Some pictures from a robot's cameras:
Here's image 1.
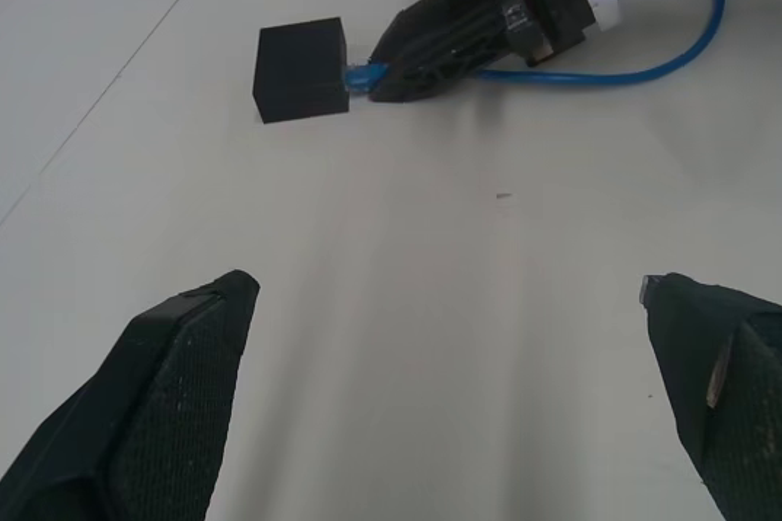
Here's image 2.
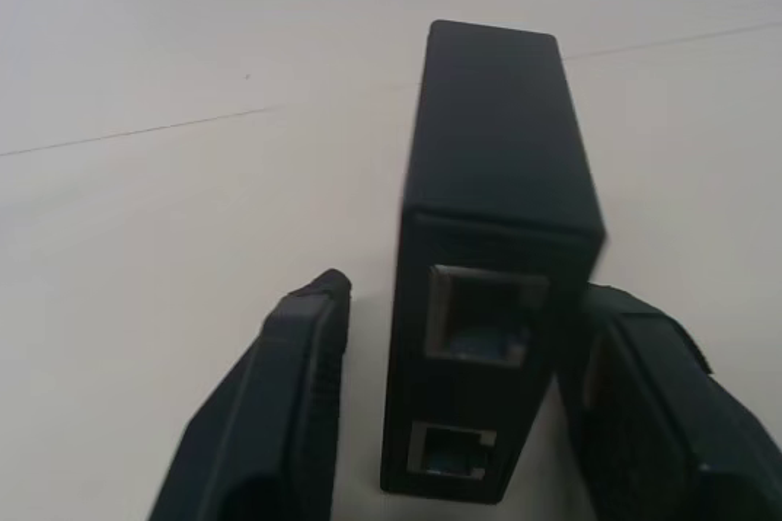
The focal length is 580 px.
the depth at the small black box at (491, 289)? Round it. It's roughly 7 cm from the lens.
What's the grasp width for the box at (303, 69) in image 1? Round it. That'd be about 5 cm.
